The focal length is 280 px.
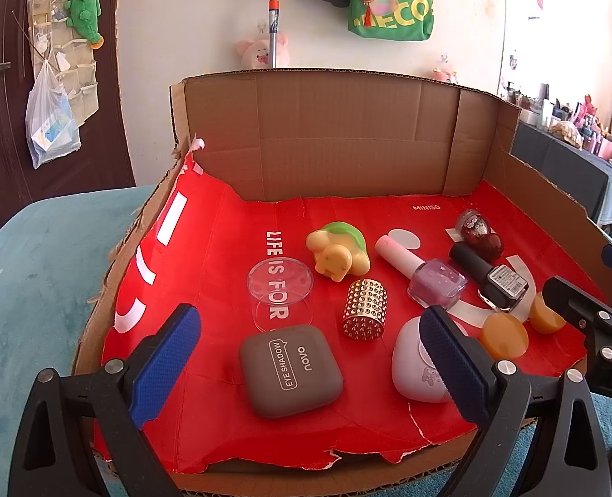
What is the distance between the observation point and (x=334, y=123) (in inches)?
9.78

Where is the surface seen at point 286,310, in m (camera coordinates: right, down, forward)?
(-0.013, 0.041, 0.182)

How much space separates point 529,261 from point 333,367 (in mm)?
232

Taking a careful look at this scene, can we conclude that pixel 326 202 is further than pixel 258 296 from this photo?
Yes

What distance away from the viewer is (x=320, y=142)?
26.0 centimetres

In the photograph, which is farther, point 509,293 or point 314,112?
point 314,112

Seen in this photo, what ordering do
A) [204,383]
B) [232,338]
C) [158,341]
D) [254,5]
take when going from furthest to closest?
1. [254,5]
2. [232,338]
3. [204,383]
4. [158,341]

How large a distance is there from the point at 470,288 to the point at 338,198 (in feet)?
0.53

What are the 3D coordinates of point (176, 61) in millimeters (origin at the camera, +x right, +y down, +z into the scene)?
(-531, -744, 855)

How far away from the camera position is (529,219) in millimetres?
233

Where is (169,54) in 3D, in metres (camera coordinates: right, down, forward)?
(-0.559, -0.771, 0.830)

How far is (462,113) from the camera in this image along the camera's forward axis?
24.6cm

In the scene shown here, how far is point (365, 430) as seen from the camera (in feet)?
0.38

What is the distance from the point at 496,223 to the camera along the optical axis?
269 millimetres

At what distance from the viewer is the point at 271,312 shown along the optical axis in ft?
0.59

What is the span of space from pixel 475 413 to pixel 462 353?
2.1 centimetres

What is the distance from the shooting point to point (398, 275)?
206 millimetres

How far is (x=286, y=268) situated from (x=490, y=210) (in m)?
0.27

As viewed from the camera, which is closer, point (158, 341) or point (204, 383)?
point (158, 341)

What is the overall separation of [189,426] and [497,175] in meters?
0.38

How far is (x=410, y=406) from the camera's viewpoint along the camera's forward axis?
4.95 inches

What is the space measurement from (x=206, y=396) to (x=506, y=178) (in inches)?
14.03

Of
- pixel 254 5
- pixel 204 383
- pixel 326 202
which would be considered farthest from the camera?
pixel 254 5
